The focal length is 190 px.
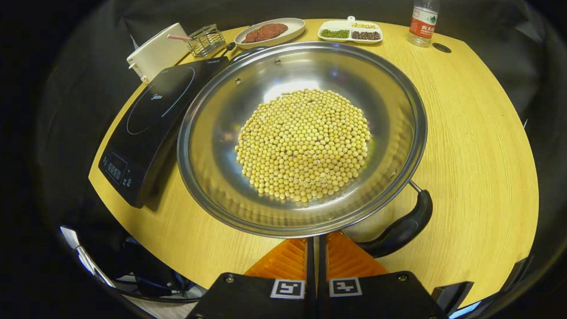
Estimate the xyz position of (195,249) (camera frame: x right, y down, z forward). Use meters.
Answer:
(-0.127, 0.140, 0.213)

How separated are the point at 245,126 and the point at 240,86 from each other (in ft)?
0.203

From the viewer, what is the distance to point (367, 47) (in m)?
0.316

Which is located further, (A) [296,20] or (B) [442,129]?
(A) [296,20]

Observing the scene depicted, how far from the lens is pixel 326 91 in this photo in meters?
0.219

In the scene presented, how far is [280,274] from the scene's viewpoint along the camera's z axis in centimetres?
8.5

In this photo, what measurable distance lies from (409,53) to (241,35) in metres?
0.464

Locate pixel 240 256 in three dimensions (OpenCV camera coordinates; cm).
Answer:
(-5.6, 13.1, 19.5)

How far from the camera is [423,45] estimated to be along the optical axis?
27.3cm

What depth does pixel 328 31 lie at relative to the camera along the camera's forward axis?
1.190 ft

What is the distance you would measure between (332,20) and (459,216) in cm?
66.0

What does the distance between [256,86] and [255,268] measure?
23.0 cm

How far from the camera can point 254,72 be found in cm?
22.3

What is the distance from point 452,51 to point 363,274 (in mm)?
576

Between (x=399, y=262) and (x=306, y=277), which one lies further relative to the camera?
(x=399, y=262)

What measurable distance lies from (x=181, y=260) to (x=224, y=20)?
0.881 metres

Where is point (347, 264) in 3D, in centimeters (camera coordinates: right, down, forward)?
(3.3, 6.9, 8.7)

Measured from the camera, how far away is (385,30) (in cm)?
34.6

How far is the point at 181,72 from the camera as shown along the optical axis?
1.143ft

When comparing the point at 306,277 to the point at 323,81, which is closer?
the point at 306,277

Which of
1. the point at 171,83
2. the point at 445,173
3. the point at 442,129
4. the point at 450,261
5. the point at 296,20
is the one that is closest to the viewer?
the point at 450,261

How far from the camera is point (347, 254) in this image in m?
0.097

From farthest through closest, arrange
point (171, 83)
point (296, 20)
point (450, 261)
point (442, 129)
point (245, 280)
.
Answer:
1. point (296, 20)
2. point (171, 83)
3. point (442, 129)
4. point (450, 261)
5. point (245, 280)
